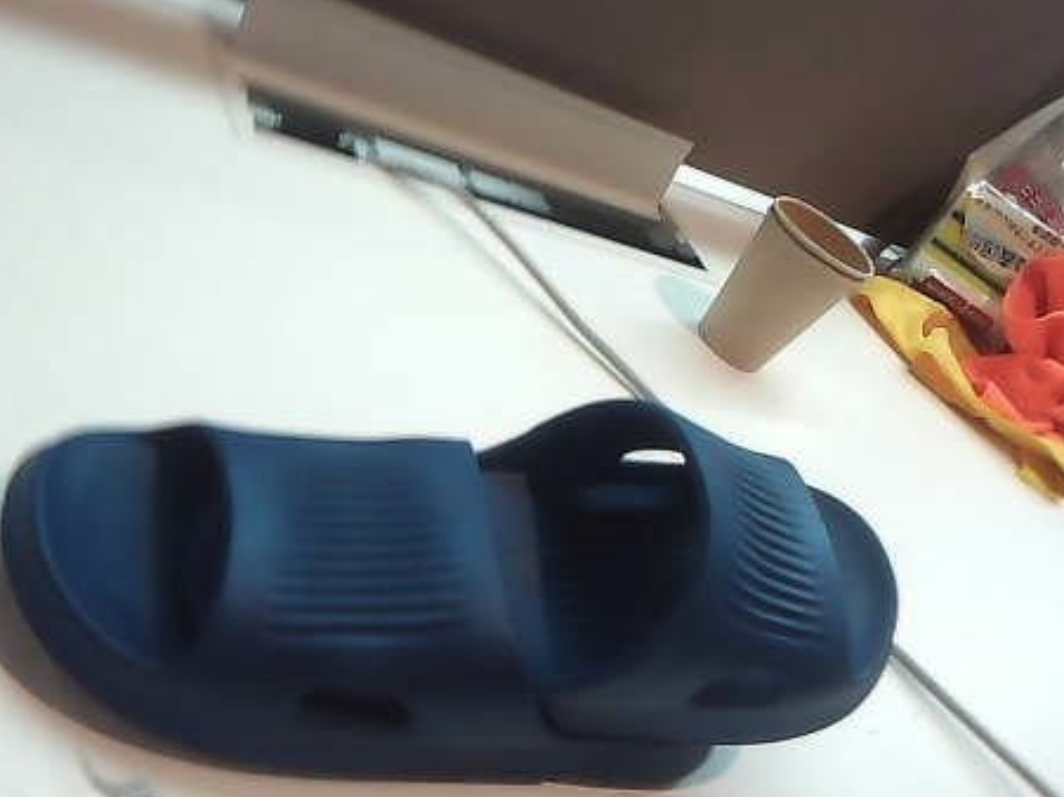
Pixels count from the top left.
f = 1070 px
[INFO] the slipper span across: 11.0 cm
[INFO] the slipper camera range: 40.1 cm
